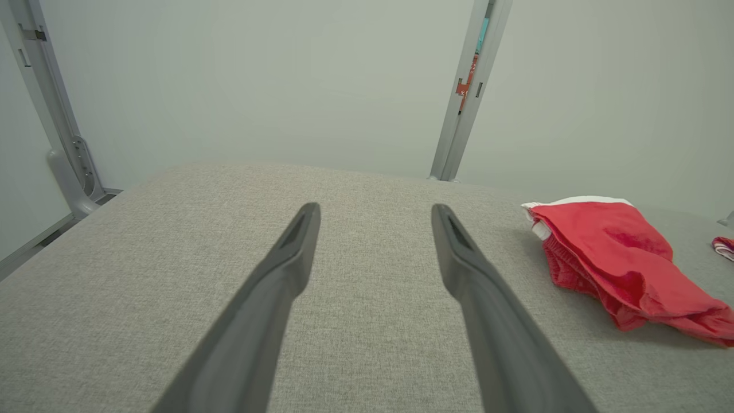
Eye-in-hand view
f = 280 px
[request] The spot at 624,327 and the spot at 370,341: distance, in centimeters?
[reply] 22.0 cm.
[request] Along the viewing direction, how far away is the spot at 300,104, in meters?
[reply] 0.694 m.
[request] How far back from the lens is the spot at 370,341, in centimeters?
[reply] 20.6 cm.
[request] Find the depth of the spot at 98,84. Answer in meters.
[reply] 0.667 m.
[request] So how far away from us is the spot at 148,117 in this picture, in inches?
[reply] 28.0 in.
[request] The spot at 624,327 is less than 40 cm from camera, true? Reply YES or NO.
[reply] YES.
